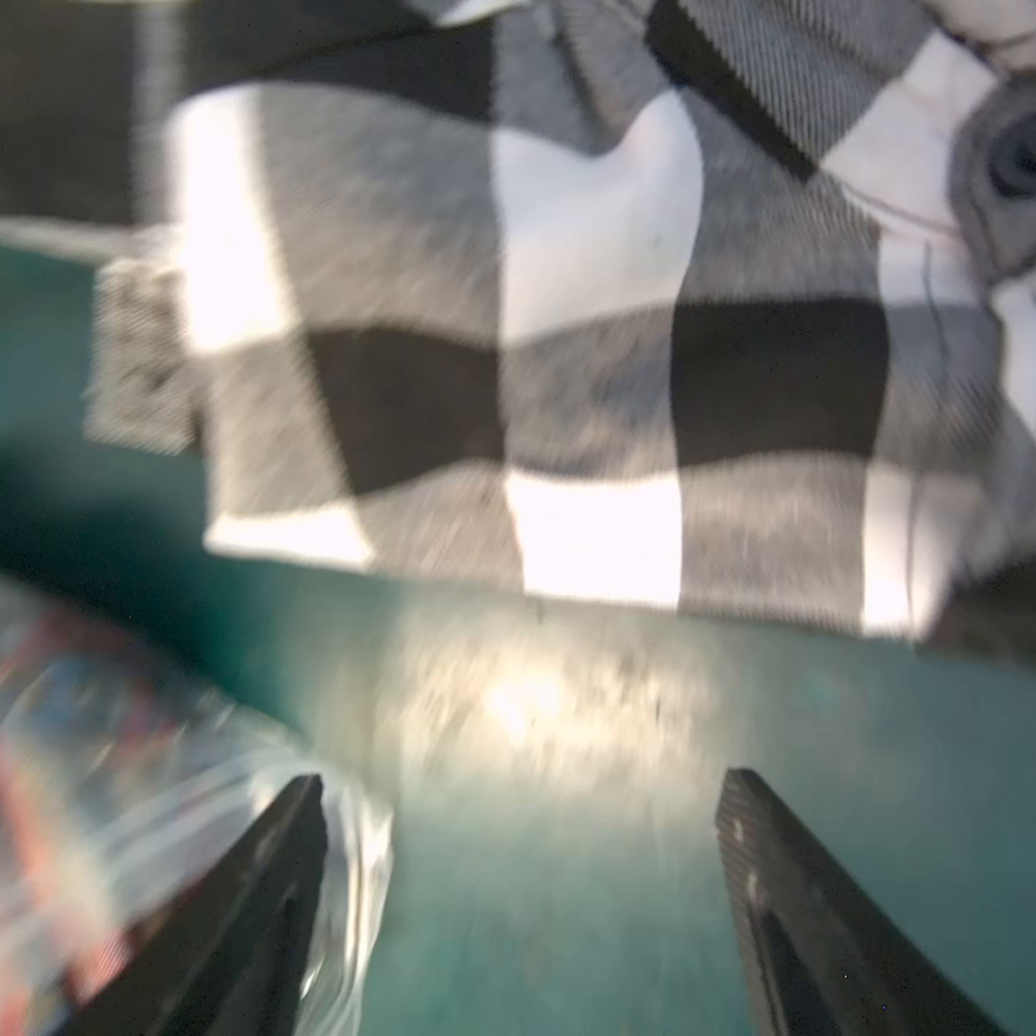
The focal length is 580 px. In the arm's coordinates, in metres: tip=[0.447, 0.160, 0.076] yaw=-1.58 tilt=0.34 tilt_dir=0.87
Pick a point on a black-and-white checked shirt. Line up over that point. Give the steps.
Black-and-white checked shirt: pixel (834, 314)
Going straight down, the gripper lands at: (576, 631)
Error right in the picture ≈ 0.051 m
Error up in the picture ≈ 0.077 m
Picture right, in the arm's axes = (cos(yaw), sin(yaw)) = (cos(-1.58), sin(-1.58)) = (-0.009, -1.000)
Picture up, in the arm's axes = (-sin(yaw), cos(yaw)) = (1.000, -0.009)
Move = error right · picture right + error up · picture up = 0.051 · (-0.009, -1.000) + 0.077 · (1.000, -0.009) = (0.077, -0.052) m
Target = tip + move = (0.447, 0.160) + (0.077, -0.052) = (0.524, 0.108) m
Distance to move = √(0.077² + (-0.052)²) = 0.093 m
Lined up already (within 0.02 m)? 0.093 ≥ 0.02, so no
